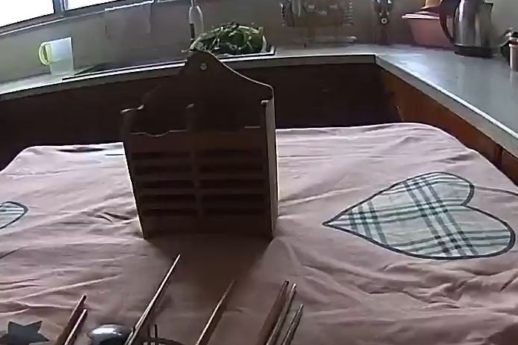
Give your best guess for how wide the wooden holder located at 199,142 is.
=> about 15.0 centimeters
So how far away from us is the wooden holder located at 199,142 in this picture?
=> about 43.5 centimeters
